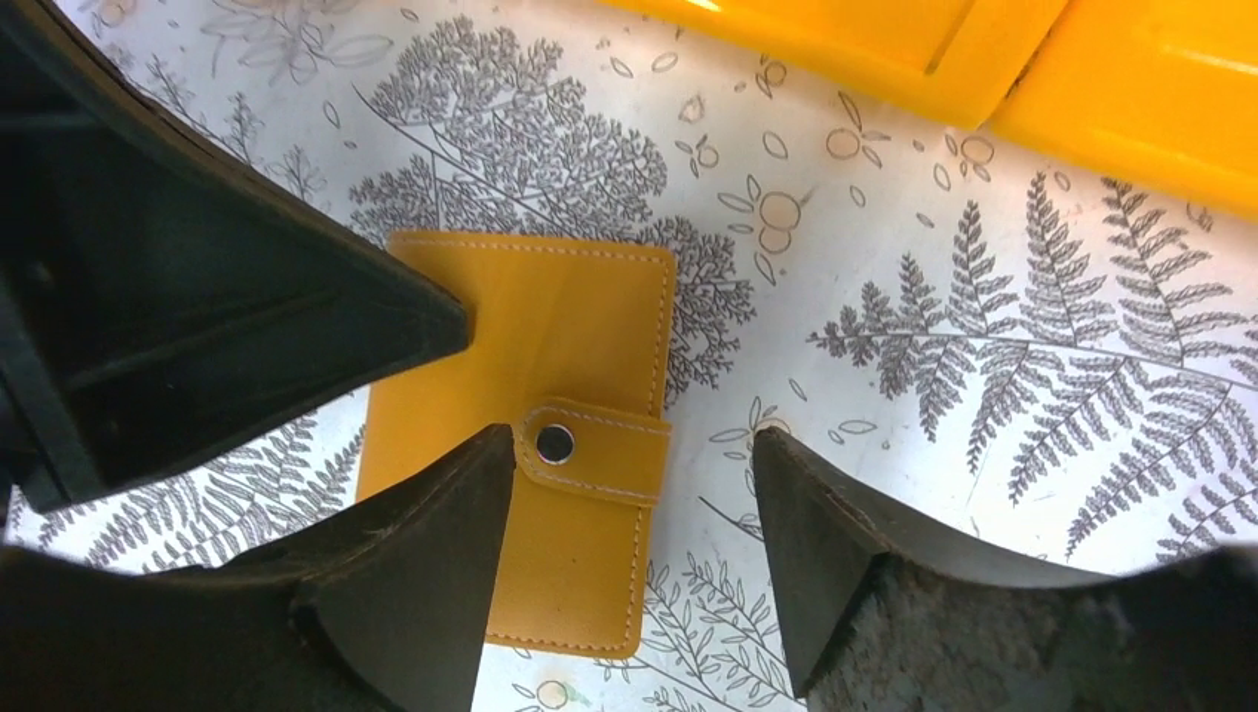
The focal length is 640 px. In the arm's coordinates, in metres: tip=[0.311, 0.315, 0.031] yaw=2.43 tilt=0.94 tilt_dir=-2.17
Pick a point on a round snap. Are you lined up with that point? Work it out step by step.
Round snap: at (557, 444)
Spot straight below the gripper: (636, 440)
Gap right in the image ≈ -0.018 m
Gap up in the image ≈ 0.000 m
Image right, in the arm's axes = (cos(yaw), sin(yaw)) = (cos(2.43), sin(2.43)) = (-0.757, 0.653)
Image up, in the arm's axes = (-sin(yaw), cos(yaw)) = (-0.653, -0.757)
Move = gap right × image right + gap up × image up = -0.018 × (-0.757, 0.653) + 0.000 × (-0.653, -0.757) = (0.014, -0.012) m
Target = tip + move = (0.311, 0.315) + (0.014, -0.012) = (0.325, 0.303) m
Distance to move = √(0.014² + (-0.012)²) = 0.018 m
Lined up (within 0.02 m)? 0.018 < 0.02, so yes
